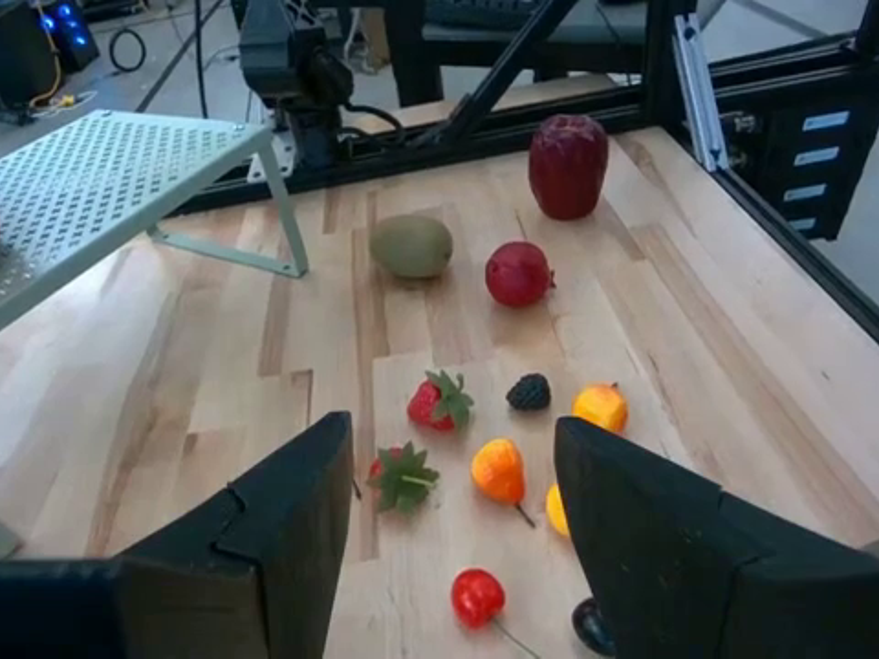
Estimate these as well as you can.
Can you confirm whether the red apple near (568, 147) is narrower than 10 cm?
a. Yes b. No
a.
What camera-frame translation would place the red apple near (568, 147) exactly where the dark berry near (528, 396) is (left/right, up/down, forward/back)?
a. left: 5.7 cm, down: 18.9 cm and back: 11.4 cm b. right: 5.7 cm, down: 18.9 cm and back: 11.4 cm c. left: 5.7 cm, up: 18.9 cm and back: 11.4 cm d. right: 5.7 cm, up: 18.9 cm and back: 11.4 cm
a.
